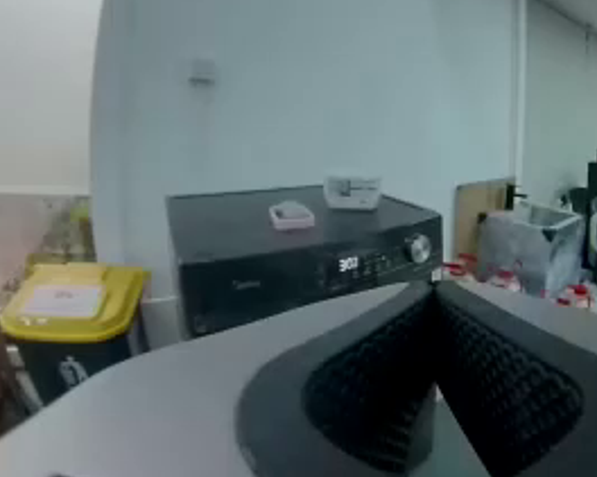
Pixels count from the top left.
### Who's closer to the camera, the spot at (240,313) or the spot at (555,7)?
the spot at (240,313)

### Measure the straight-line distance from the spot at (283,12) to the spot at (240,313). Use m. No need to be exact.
1.2 m

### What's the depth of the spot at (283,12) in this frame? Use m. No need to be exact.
1.2 m

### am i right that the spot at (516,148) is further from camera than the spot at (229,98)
yes

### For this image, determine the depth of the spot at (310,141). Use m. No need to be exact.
1.5 m

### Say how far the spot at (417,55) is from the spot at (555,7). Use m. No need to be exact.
2.2 m

